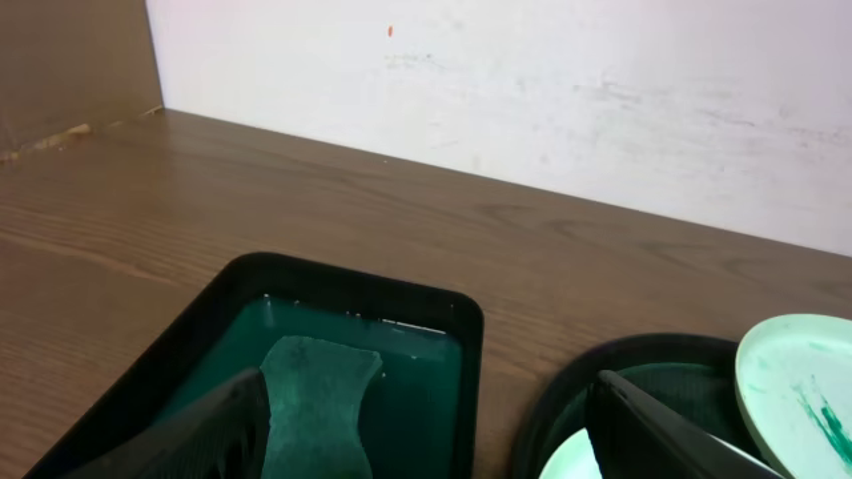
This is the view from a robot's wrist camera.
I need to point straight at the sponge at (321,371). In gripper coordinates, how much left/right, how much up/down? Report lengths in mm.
The gripper should go 62mm to the left and 107mm down.
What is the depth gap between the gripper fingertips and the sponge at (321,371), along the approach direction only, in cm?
It's 12.1cm.
